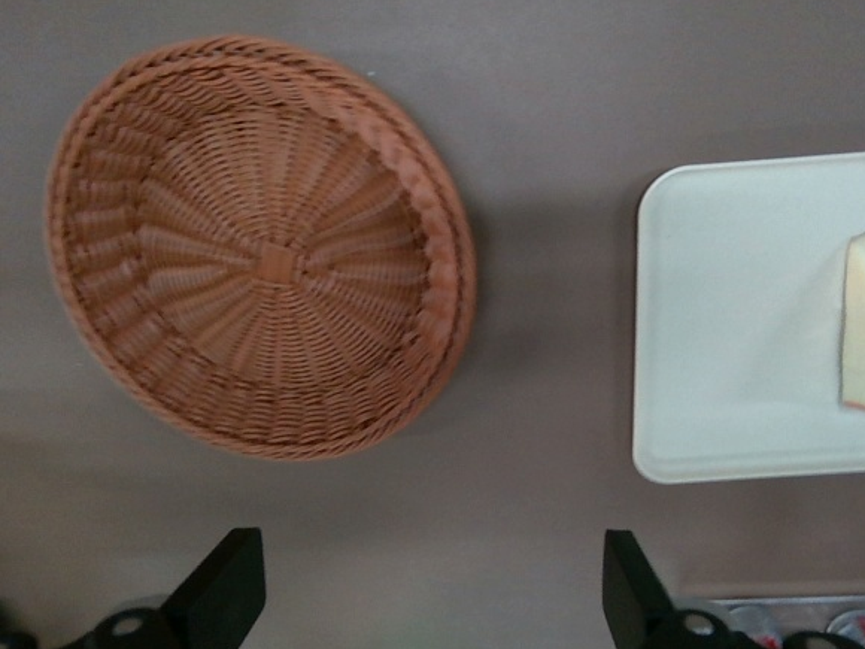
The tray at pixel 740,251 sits 36.7 centimeters from the gripper's fingertips.
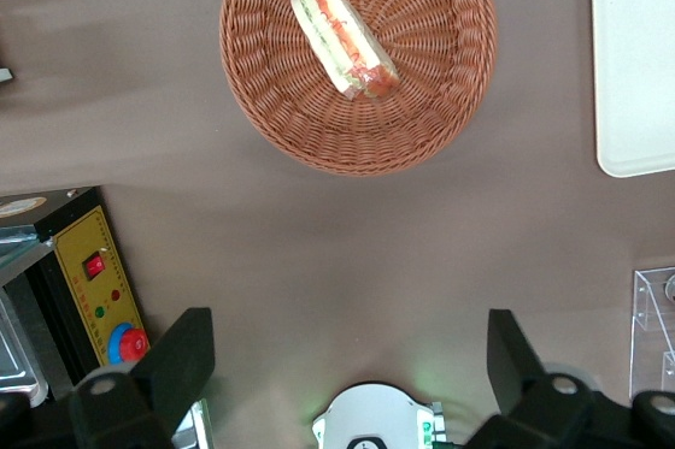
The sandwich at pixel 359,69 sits 30.5 centimeters from the gripper's fingertips.
